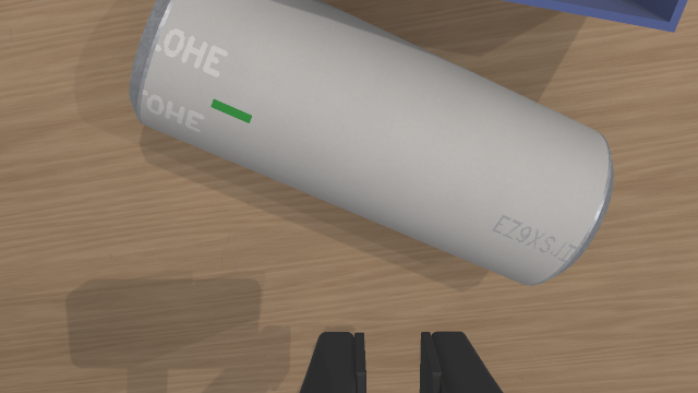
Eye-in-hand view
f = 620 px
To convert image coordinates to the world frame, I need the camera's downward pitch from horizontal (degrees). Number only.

62

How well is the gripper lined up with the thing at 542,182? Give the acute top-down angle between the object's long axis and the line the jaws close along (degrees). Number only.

25

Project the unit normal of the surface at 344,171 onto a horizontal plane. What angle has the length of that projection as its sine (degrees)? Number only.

13

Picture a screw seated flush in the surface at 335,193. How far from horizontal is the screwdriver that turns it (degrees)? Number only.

54

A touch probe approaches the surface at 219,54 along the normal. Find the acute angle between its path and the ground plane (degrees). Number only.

68

